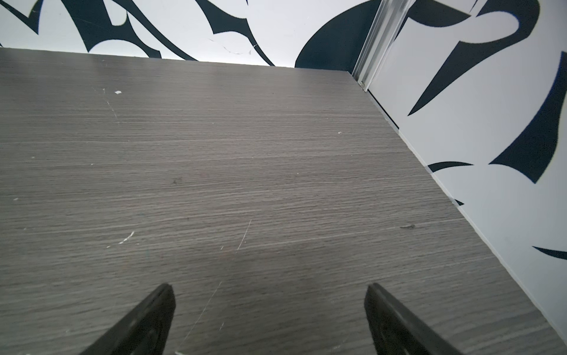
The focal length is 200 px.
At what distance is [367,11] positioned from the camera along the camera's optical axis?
377mm

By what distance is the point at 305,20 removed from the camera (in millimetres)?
372

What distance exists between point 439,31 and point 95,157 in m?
0.48

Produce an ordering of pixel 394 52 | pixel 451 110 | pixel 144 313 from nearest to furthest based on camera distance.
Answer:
pixel 144 313
pixel 451 110
pixel 394 52

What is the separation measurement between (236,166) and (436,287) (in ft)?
0.69

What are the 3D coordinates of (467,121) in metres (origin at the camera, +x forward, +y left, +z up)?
(0.273, -0.270, 0.075)

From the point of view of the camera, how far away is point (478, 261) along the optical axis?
0.19 metres

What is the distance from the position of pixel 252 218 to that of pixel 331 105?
242 millimetres

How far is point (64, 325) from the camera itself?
122mm

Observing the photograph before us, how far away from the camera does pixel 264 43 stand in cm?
38.9

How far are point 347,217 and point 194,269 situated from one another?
0.481 ft

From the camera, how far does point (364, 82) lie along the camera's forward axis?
1.452 ft

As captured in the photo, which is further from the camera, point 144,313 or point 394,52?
point 394,52

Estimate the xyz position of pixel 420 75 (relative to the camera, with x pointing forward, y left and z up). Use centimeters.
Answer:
(33.3, -25.3, 16.3)

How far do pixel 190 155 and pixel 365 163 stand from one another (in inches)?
8.41

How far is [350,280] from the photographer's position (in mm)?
162

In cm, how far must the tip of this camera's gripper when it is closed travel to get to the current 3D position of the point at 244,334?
6.1

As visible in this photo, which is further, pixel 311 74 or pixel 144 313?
pixel 311 74

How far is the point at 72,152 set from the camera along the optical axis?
20.3 cm

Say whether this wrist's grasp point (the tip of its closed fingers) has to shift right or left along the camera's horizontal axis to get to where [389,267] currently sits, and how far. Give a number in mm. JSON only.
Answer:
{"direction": "right", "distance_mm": 105}

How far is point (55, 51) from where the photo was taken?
1.139 feet

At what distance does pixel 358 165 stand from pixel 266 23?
30.2 centimetres

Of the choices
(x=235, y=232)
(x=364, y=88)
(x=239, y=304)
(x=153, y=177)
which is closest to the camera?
(x=239, y=304)

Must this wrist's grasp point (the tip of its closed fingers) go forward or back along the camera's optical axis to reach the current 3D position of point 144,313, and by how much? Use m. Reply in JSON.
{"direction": "back", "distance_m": 0.021}

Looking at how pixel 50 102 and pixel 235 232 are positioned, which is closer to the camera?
pixel 235 232

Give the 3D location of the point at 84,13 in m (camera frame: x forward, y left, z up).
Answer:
(0.319, 0.299, 0.251)

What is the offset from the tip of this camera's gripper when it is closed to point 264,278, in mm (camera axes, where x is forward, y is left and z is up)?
(60, 4, -21)
